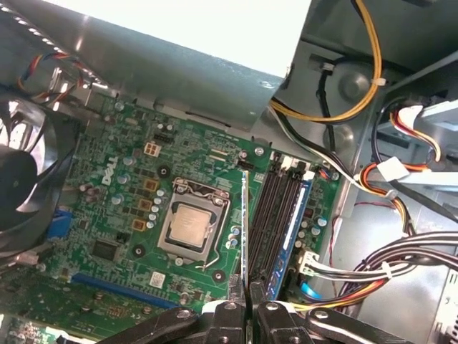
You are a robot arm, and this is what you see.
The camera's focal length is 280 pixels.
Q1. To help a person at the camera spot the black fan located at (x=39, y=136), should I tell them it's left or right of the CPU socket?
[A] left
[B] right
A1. [A] left

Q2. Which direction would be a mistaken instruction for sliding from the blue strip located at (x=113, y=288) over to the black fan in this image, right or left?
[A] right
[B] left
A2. [A] right

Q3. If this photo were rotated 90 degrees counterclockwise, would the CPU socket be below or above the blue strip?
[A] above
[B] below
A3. [A] above

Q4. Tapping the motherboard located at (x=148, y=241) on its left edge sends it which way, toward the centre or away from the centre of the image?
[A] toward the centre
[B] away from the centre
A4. [A] toward the centre

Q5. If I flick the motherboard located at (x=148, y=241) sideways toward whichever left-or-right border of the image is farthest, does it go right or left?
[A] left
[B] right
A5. [B] right

